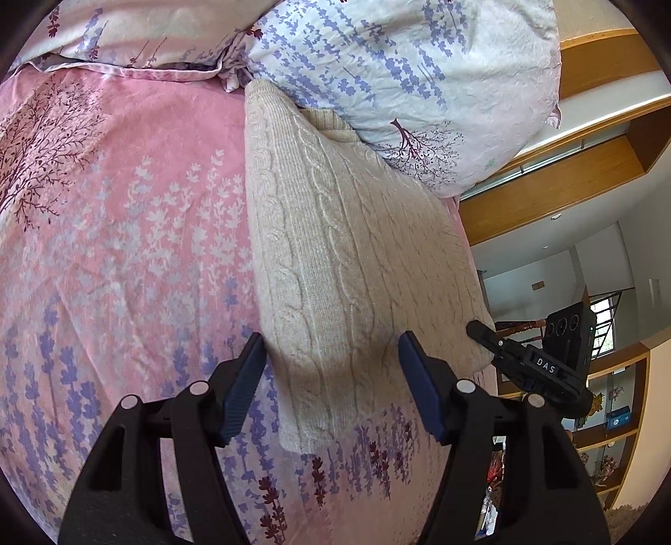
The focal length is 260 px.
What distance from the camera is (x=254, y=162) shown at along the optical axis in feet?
0.418

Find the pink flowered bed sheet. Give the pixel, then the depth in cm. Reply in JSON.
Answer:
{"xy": [126, 252], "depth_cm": 9.2}

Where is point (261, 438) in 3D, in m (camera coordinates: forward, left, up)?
(0.115, 0.040, -0.089)

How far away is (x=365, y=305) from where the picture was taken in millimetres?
124

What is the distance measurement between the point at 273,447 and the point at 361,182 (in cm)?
17.6

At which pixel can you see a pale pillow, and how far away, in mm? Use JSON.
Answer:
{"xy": [403, 76], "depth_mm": 164}

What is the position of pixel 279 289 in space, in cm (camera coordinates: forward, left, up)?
(10.9, 2.3, -0.7)

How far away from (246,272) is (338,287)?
5.7 centimetres

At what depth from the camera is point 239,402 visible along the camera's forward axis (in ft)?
0.243

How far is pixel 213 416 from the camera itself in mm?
62

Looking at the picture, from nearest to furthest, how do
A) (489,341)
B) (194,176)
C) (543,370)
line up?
(194,176), (543,370), (489,341)

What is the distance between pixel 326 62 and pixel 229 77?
0.264ft

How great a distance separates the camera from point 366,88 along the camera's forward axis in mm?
174

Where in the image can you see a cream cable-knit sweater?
[352,260]

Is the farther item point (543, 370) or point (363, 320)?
point (543, 370)

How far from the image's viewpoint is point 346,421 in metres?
0.104

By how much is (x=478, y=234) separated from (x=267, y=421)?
1.703 m

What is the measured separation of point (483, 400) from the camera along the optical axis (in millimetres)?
65

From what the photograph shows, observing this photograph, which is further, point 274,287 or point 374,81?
point 374,81

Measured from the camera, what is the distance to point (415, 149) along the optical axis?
0.247 m
